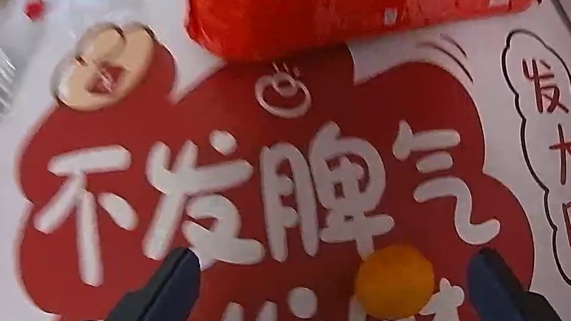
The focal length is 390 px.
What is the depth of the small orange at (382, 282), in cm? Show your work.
True span ≈ 4.0 cm
Edges: (353, 282), (435, 282)
Span in pixels = 435 − 353 = 82 px
Depth = focal length × true span ÷ span in pixels = 390 × 4.0 ÷ 82 = 19.0 cm
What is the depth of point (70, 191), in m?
0.197
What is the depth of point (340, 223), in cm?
21.7
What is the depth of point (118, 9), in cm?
24.6
